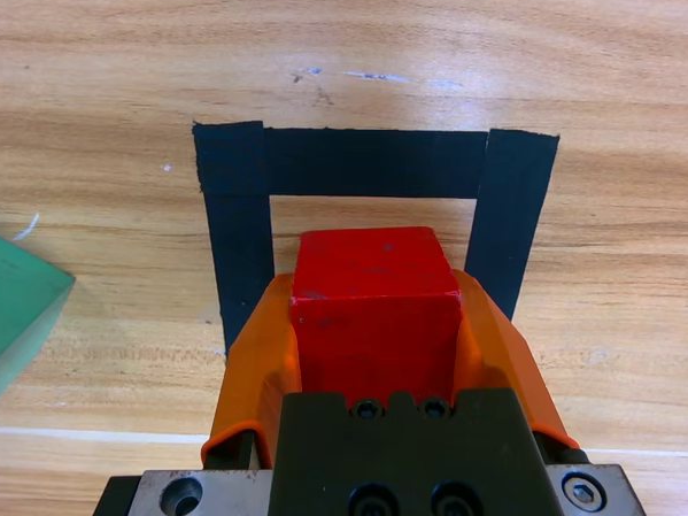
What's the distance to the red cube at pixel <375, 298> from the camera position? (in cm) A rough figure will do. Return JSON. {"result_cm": 11}
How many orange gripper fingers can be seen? There are two orange gripper fingers.
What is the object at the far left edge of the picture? It is a green block, only partly in view.
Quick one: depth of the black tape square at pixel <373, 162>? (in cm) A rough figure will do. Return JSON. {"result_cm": 13}
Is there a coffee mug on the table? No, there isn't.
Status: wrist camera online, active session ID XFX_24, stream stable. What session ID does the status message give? The session ID is XFX_24.
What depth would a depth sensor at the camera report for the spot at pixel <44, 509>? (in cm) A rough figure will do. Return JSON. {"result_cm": 22}
